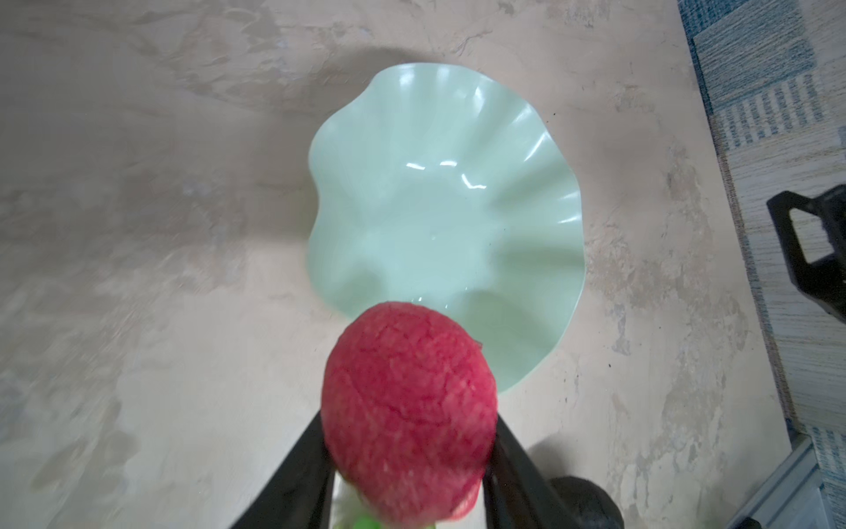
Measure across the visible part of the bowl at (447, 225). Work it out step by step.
Physical size: about 22.7 cm
Opposite edges: (311, 144), (583, 278)
Apparent size = sqrt((583 - 311)^2 + (278 - 144)^2) = 303 px
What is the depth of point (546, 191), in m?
0.259
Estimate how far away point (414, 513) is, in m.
0.068
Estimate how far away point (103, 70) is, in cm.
19.9
